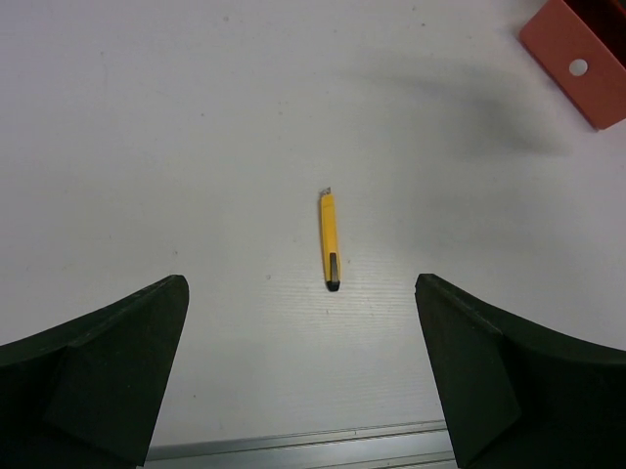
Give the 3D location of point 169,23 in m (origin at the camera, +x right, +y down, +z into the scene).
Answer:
(-0.162, -0.240, 0.421)

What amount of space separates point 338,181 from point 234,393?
23.7 cm

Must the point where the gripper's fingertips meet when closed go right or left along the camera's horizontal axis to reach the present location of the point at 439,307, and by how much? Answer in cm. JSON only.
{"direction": "right", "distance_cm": 4.6}

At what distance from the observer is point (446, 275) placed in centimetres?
41.8

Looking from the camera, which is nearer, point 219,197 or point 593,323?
point 219,197

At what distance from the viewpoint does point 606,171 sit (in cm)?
51.0

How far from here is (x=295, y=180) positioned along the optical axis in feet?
1.334

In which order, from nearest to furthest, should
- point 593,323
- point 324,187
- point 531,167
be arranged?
1. point 324,187
2. point 593,323
3. point 531,167

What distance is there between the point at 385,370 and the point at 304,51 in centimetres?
37.1

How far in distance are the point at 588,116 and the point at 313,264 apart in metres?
0.444

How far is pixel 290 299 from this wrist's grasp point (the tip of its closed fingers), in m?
0.228

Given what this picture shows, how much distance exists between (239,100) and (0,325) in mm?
304

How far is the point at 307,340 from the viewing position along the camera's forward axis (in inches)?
14.47

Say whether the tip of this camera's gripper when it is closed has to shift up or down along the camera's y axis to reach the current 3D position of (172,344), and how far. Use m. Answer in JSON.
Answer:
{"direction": "down", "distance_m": 0.021}

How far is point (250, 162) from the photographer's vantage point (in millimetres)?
400

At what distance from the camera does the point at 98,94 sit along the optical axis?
38.3 centimetres

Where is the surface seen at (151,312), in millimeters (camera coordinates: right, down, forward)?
(-51, 23, 118)

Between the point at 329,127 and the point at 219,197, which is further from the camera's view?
the point at 329,127

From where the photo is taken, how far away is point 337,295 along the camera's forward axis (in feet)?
1.264

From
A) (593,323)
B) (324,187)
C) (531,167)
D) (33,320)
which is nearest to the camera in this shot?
(33,320)

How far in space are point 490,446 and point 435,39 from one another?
0.534 m

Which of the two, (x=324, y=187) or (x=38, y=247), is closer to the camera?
(x=38, y=247)

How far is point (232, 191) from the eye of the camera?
15.25 inches

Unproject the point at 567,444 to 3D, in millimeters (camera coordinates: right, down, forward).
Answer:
(43, 35, 64)

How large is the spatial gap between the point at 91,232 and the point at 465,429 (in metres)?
0.353

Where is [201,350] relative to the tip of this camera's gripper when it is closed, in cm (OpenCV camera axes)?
(-9.7, 8.4, 19.5)

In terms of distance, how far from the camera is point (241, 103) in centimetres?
41.5
